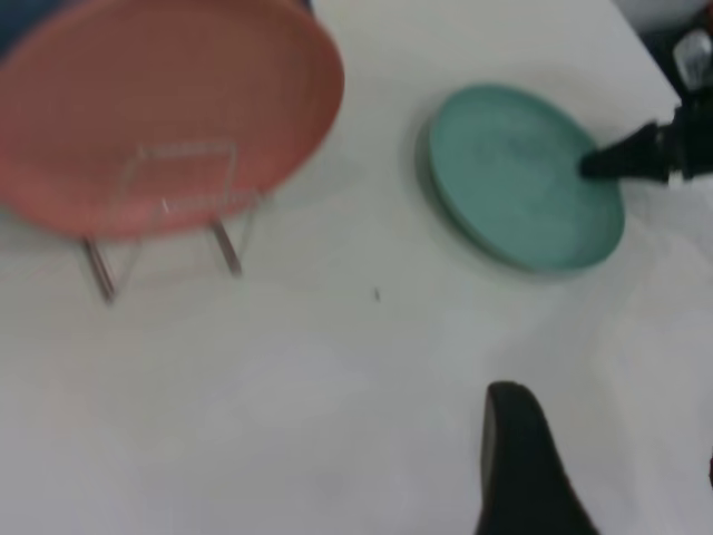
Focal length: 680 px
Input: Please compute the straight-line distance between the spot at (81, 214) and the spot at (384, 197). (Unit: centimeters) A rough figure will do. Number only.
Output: 23
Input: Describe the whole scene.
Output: A blurry view looks down on a white surface with a reddish-pink plate by a wire rack at the upper left and a teal green plate at the upper right. A dark, pointed object reaches over the green plate from the right edge, and a dark gripper finger pokes up from the bottom.
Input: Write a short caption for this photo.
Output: Two plates and a wire rack on a white surface
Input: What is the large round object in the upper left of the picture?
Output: A reddish-pink plate
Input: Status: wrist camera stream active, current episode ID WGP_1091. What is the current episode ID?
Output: The current episode ID is WGP_1091.
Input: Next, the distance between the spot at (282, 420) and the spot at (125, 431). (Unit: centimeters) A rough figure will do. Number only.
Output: 9
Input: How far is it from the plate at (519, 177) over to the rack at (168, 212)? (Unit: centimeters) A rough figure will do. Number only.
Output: 32
